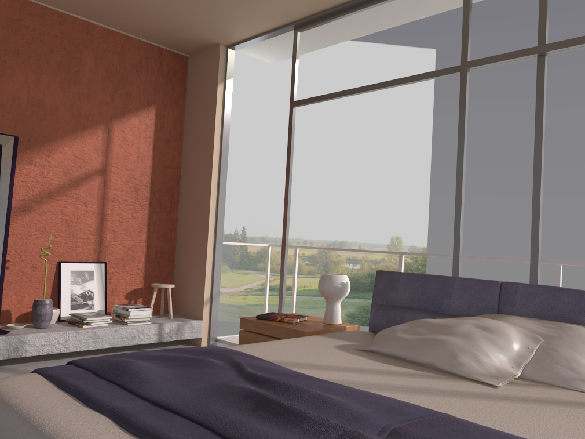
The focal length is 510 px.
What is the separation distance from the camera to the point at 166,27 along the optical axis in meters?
5.07

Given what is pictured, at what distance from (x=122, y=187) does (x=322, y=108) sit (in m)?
18.4

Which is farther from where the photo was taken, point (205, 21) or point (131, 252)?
point (131, 252)

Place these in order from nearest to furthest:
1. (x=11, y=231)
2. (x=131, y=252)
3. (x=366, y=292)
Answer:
(x=11, y=231) → (x=131, y=252) → (x=366, y=292)

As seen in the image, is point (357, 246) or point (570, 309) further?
point (357, 246)

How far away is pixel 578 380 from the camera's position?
83.3 inches

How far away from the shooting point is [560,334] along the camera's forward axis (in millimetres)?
2349

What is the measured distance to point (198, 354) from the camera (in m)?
2.24

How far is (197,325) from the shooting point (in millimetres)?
5222

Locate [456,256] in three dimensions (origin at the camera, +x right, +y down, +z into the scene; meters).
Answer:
(1.11, 0.25, 3.50)

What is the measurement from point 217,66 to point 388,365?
3998mm

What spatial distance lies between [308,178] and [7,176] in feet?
61.7

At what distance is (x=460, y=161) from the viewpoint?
139 inches

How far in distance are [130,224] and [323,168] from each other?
1781 centimetres

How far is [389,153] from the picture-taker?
23.0m

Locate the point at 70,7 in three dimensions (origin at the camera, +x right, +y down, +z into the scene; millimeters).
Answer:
(-2038, -1950, 4731)

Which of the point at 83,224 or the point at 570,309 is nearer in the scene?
the point at 570,309

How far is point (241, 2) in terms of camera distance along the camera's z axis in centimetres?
445

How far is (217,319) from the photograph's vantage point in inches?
211

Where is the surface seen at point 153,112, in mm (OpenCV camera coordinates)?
(-1484, -1146, 5498)

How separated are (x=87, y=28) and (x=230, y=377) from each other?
14.2 feet

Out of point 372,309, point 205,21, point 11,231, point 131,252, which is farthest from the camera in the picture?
point 131,252

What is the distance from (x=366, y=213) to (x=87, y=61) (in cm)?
1865
